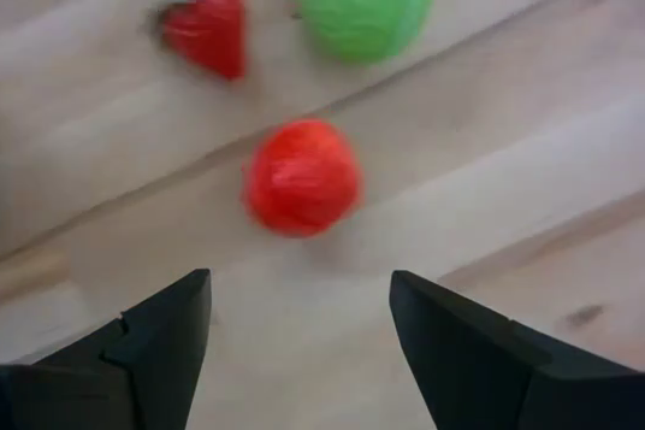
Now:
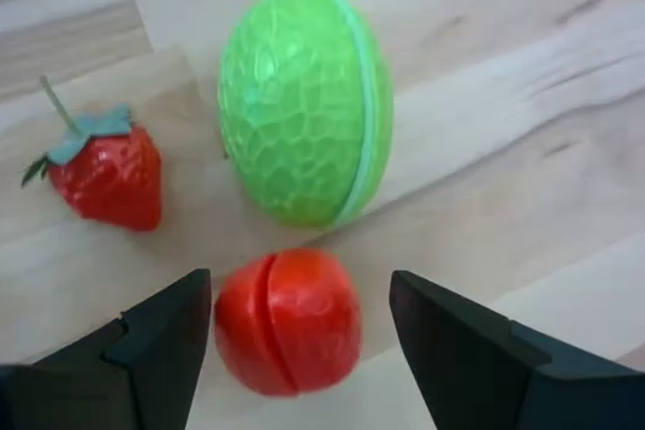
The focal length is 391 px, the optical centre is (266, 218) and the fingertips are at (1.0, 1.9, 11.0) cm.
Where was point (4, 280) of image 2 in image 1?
[121, 126]
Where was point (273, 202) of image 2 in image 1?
[337, 32]
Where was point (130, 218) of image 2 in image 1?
[222, 61]
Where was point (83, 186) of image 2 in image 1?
[194, 25]
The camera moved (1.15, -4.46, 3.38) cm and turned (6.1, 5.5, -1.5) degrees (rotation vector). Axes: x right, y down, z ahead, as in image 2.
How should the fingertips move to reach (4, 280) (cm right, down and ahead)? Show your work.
Same point in image 1: (121, 126)
Lens distortion: small
With the camera's turn undone = (121, 126) rotated by (-6.1, -5.5, 1.5) degrees = (82, 162)
Disparity in y = 162 - 280 = -118 px
Pixels from centre = 162 - 218 = -56 px
Depth = (focal length * move down - pixels from centre * move ahead) / disparity = (391 * (-4.46) - (-56) * 3.38) / (-118) = (-1743.86 - (-189.28)) / (-118) = -1554.58 / (-118) = 13.2 cm
Right of the camera = (x - centre x) * depth / focal length = (4 - 266) * 13.2 / 391 = -8.8 cm
Down from the camera = (y - centre y) * depth / focal length = (280 - 218) * 13.2 / 391 = 2.1 cm
From the fingertips = (right, down, depth) - fingertips = (-8.8, 2.1, 13.2) - (1.0, 1.9, 11.0) = (-9.8, 0.2, 2.2) cm
Between the fingers? no
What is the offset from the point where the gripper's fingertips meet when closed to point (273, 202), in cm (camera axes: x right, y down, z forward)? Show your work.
Same point in image 1: (337, 32)
Lens distortion: small
With the camera's turn undone = (337, 32) rotated by (-6.1, -5.5, 1.5) degrees = (301, 84)
Disparity in y = 84 - 202 = -118 px
Pixels from centre = 84 - 218 = -134 px
Depth = (focal length * move down - pixels from centre * move ahead) / disparity = (391 * (-4.46) - (-134) * 3.38) / (-118) = (-1743.86 - (-452.92)) / (-118) = -1290.94 / (-118) = 10.9 cm
Right of the camera = (x - centre x) * depth / focal length = (273 - 266) * 10.9 / 391 = 0.2 cm
Down from the camera = (y - centre y) * depth / focal length = (202 - 218) * 10.9 / 391 = -0.4 cm
From the fingertips = (right, down, depth) - fingertips = (0.2, -0.4, 10.9) - (1.0, 1.9, 11.0) = (-0.8, -2.3, -0.1) cm
Between the fingers? no
